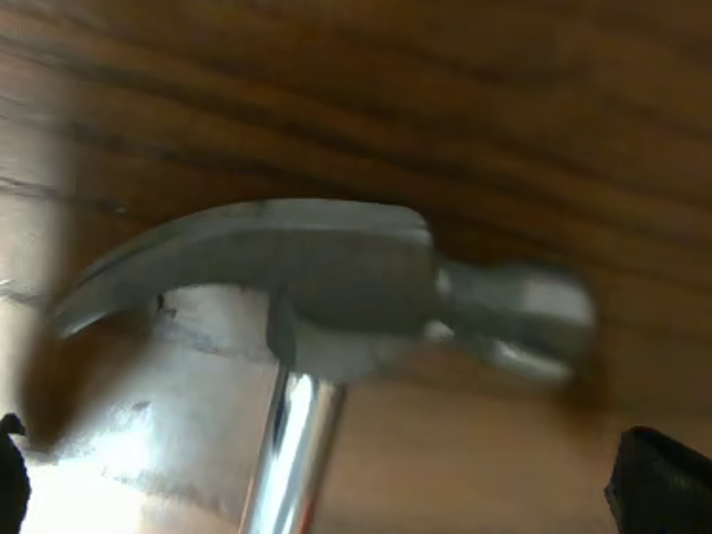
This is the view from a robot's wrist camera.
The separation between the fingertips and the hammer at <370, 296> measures 3.6 cm.
